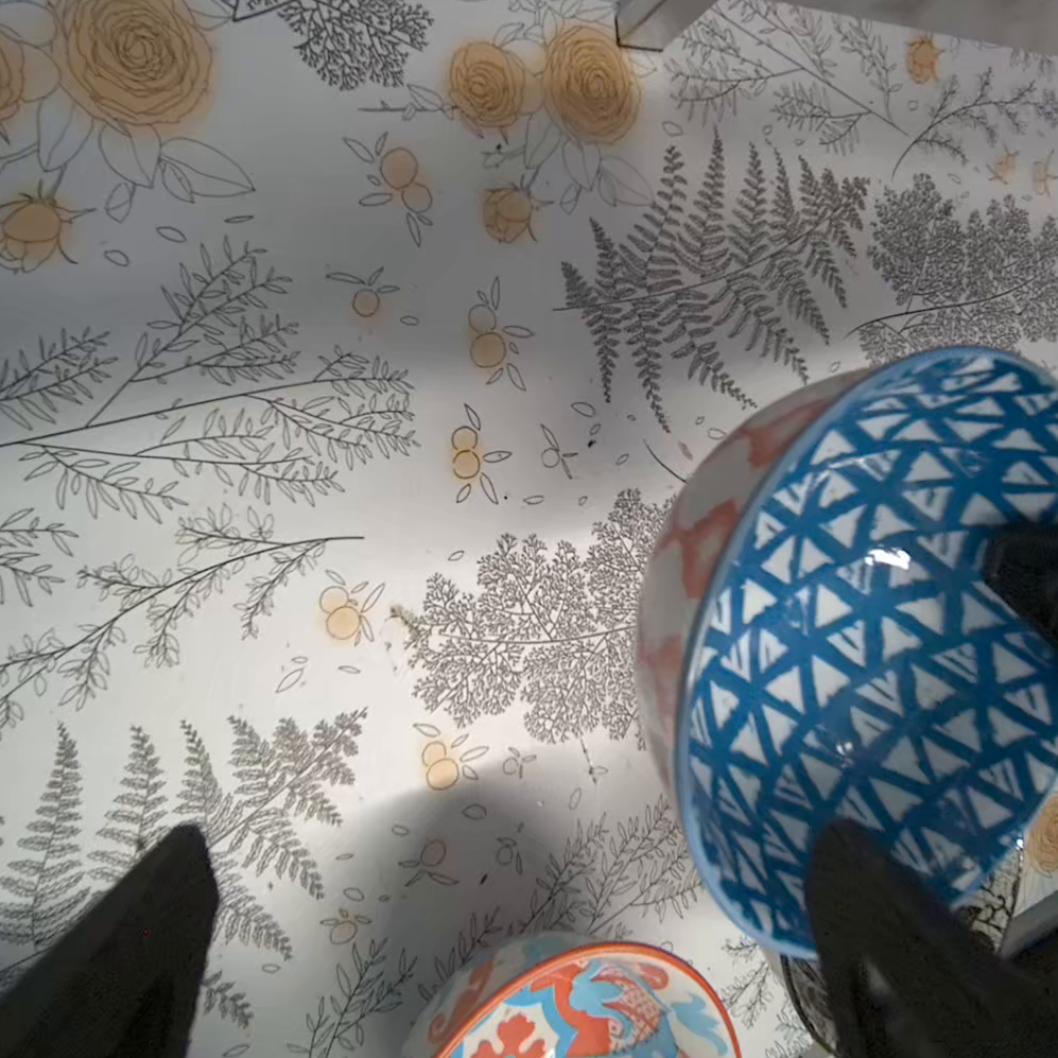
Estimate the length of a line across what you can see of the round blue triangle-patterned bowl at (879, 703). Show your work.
True size ≈ 12.6 cm
Opposite edges: (773, 948), (1014, 356)
Size in pixels = √((1014 − 773)² + (948 − 356)²) = 639 px
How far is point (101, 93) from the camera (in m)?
0.197
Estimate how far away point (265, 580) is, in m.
0.215
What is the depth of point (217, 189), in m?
0.208
